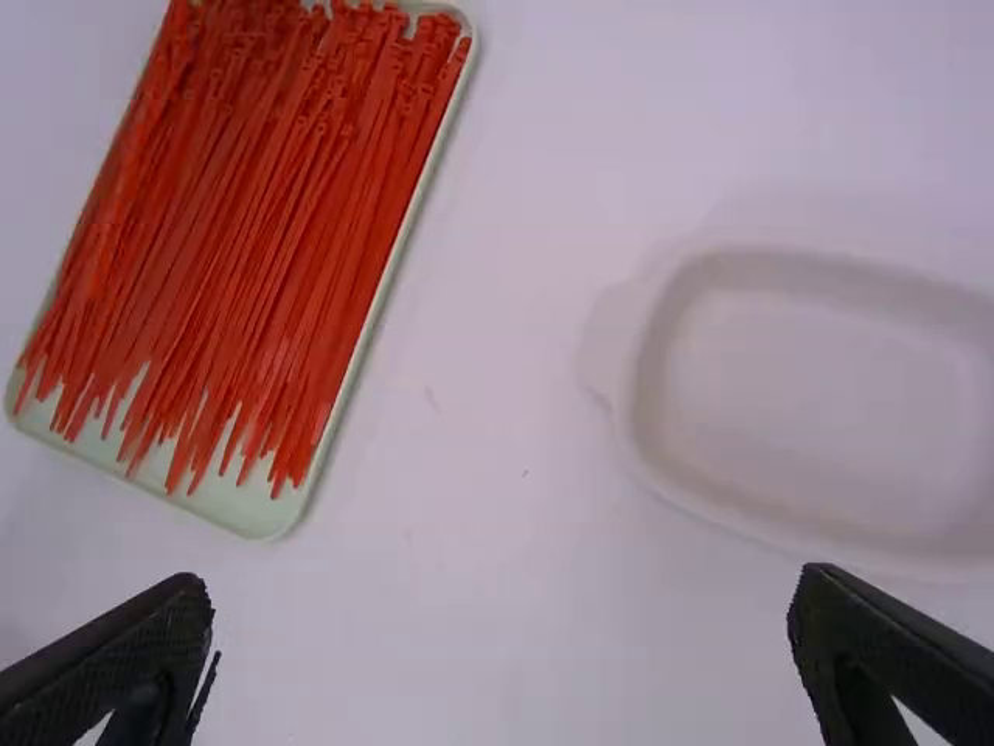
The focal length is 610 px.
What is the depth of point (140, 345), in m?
0.428
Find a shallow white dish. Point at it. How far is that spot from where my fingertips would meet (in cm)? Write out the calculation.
Where the fingertips would meet: pixel (503, 603), depth ~ 9.5 cm
Shallow white dish: pixel (799, 395), depth ~ 32.1 cm
Forward = object depth - fingertip depth = 32.1 - 9.5 = 22.6 cm
Right of the fingertips ~ 15.8 cm
Down from the fingertips ~ -2.7 cm
Straight-line distance = sqrt(forward**2 + right**2 + down**2) = sqrt(22.6**2 + 15.8**2 + (-2.7)**2) = 27.7 cm
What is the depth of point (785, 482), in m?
0.315
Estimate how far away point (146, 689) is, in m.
0.080
